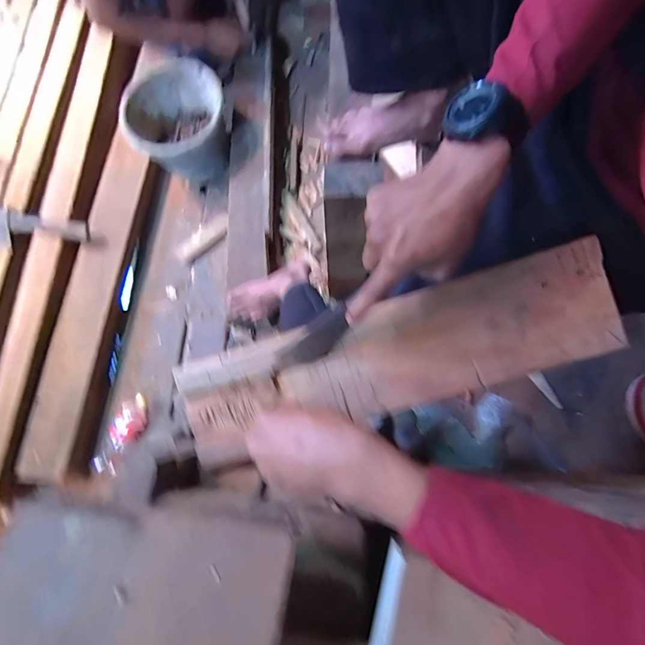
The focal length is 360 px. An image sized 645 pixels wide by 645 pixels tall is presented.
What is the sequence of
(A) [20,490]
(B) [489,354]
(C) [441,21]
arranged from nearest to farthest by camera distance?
1. (B) [489,354]
2. (C) [441,21]
3. (A) [20,490]

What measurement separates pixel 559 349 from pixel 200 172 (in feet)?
3.497

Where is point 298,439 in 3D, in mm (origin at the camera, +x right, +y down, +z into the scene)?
(-19, 92, 284)

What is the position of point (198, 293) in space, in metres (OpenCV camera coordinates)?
(-0.363, -0.083, 1.049)

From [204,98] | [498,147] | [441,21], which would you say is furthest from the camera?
[204,98]

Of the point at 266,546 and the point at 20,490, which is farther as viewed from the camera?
the point at 20,490

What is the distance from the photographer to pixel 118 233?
103.2 cm

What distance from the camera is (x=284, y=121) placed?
1.157 metres

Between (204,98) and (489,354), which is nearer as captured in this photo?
(489,354)

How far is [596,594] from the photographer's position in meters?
0.209

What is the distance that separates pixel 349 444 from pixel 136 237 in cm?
101.9

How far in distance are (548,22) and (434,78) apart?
242 millimetres

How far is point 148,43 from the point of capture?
1.068 meters

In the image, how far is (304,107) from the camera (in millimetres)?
1183

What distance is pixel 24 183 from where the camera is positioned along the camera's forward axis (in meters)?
1.033

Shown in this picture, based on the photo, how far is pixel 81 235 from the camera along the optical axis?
976mm

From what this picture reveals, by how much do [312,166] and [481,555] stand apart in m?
1.125

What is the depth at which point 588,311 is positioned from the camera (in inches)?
14.32

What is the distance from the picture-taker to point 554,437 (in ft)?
2.946

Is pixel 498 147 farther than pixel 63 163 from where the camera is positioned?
No

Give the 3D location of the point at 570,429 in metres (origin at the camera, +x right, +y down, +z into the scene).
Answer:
(0.629, 0.272, 0.911)

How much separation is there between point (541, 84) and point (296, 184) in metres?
0.906

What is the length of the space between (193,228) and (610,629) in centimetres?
128.4
